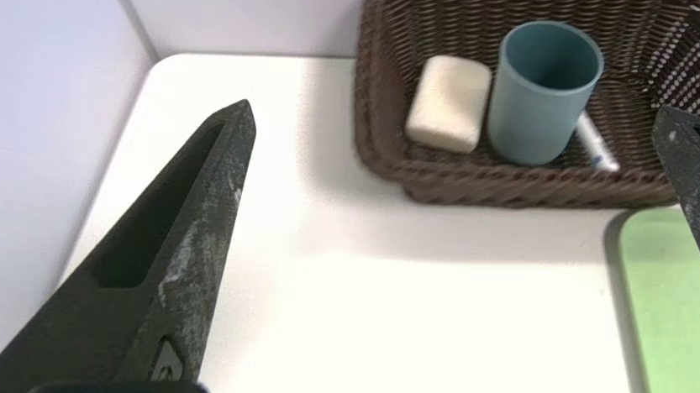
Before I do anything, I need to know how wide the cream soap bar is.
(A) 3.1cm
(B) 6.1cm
B
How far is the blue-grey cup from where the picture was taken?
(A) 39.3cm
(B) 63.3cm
A
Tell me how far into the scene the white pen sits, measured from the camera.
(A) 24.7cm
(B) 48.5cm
B
